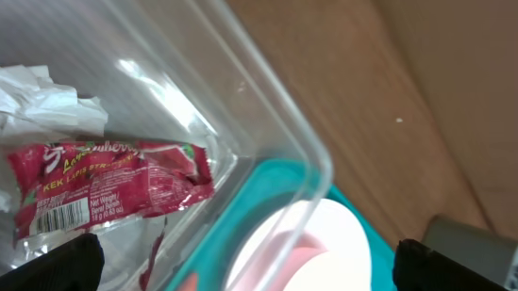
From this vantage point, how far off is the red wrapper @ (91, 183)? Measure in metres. 0.183
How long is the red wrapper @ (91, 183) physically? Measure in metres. 0.120
